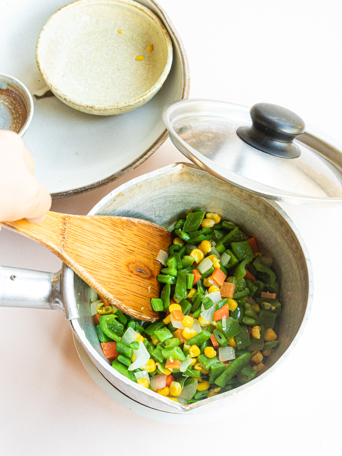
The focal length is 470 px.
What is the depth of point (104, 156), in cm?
48.6
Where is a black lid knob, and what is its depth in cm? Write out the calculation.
Location: (272, 130)
Edges: (239, 126), (300, 149)
Size in pixels = sqrt((300 - 239)^2 + (149 - 126)^2) = 65 px
Actual size ≈ 4.9 cm
Distance from the camera = focal length * actual size / size in pixels = 470 * 4.9 / 65 = 35.4 cm
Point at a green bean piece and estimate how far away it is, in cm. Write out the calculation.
Location: (233, 369)
Edges: (216, 384), (250, 353)
Size in pixels = sqrt((250 - 216)^2 + (384 - 353)^2) = 46 px
Actual size ≈ 3.8 cm
Distance from the camera = focal length * actual size / size in pixels = 470 * 3.8 / 46 = 38.8 cm
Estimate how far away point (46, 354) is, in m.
0.463
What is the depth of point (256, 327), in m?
0.417
